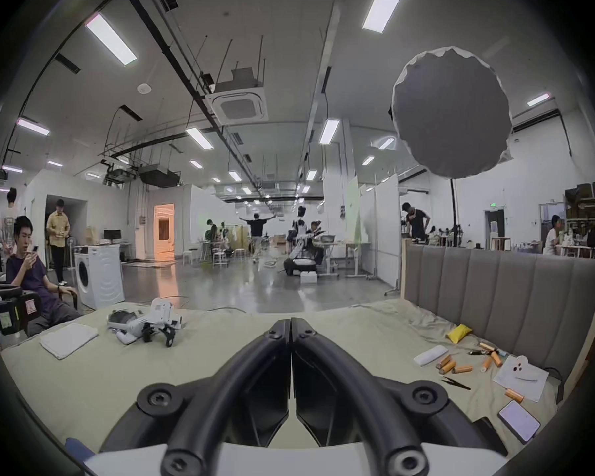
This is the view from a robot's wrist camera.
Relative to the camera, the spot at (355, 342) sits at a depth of 0.65 m.
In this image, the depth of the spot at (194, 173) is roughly 6.69 m.
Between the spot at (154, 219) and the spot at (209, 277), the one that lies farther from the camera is the spot at (154, 219).
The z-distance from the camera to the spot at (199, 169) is 6.73 m.
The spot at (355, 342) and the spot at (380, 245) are 2.84 m apart.
